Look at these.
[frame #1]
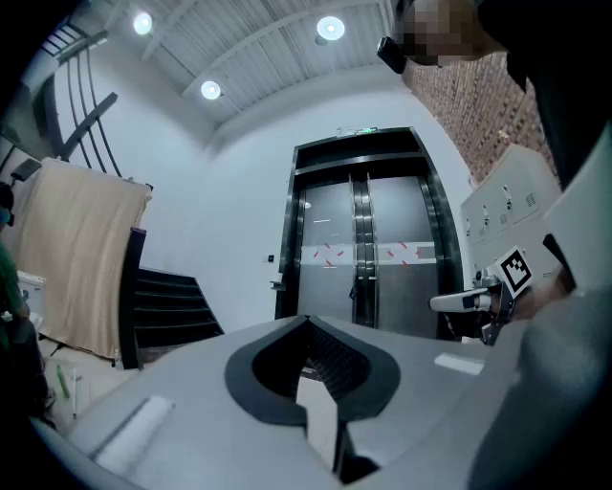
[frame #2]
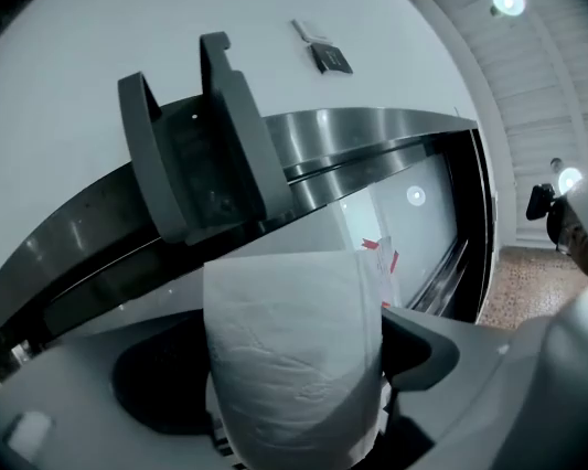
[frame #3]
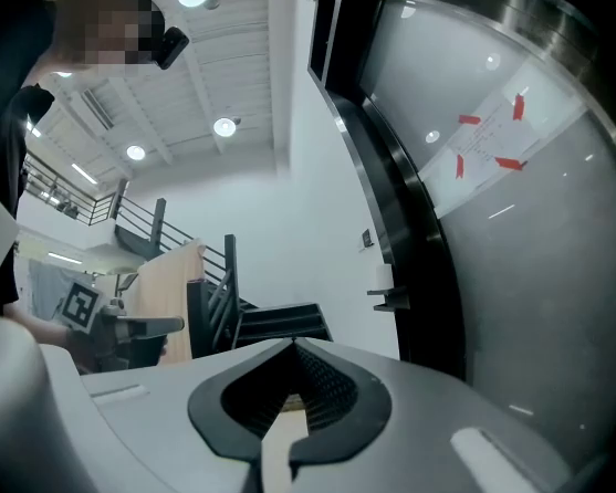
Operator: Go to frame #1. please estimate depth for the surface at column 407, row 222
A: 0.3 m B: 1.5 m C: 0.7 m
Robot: B: 1.5 m
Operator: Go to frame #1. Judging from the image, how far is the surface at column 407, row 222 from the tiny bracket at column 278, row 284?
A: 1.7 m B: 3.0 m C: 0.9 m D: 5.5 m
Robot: A: 1.7 m
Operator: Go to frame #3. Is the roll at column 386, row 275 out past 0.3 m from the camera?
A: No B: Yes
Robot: B: Yes
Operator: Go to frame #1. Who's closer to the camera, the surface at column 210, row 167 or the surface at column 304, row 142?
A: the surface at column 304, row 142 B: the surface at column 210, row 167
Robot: A: the surface at column 304, row 142
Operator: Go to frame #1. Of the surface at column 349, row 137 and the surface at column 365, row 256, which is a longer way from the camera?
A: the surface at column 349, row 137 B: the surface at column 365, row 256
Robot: A: the surface at column 349, row 137
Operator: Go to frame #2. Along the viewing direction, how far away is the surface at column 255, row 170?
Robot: 0.1 m.
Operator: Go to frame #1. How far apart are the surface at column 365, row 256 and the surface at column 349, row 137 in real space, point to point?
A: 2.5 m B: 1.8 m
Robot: B: 1.8 m
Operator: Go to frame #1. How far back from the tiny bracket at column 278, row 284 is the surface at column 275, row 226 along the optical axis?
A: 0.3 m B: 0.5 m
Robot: A: 0.3 m
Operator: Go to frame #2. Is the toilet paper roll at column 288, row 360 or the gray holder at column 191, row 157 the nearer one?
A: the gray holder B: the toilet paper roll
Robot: B: the toilet paper roll
